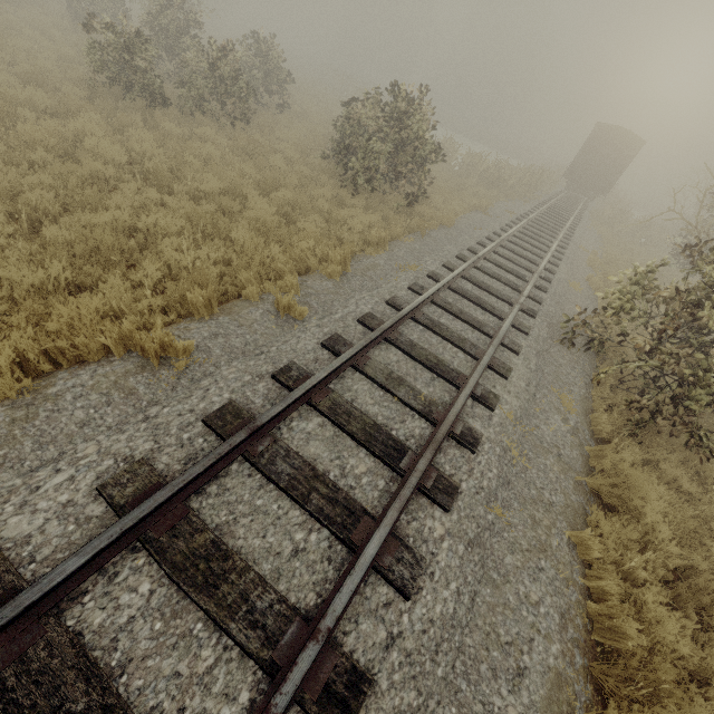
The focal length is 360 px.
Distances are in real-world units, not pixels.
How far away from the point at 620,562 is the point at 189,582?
513 centimetres

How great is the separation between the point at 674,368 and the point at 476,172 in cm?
1890

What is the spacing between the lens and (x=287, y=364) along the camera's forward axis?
4500 millimetres

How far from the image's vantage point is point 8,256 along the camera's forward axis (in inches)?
200

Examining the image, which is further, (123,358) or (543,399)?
(543,399)

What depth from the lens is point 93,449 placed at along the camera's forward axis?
3.14 m

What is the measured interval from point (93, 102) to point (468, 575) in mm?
15592

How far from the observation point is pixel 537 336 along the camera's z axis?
7590mm

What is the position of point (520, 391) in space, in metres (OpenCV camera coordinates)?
(2.70, 0.56, 5.89)

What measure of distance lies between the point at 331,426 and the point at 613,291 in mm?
6837

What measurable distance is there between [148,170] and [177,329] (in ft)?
17.9

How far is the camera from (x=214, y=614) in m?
2.47

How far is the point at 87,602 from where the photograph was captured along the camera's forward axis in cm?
236

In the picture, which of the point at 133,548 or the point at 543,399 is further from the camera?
the point at 543,399

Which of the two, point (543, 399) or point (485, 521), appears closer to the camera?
point (485, 521)

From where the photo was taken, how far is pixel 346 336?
5.43 meters

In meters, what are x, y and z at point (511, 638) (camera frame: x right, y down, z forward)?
(1.37, 2.49, 3.16)

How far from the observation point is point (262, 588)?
2.67 metres

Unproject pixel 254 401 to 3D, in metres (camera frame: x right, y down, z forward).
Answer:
(-1.14, 0.49, 3.99)

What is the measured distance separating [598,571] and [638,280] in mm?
5628

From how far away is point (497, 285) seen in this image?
9039mm

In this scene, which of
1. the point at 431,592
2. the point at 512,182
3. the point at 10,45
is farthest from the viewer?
the point at 512,182

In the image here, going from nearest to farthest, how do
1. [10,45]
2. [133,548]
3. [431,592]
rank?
1. [133,548]
2. [431,592]
3. [10,45]
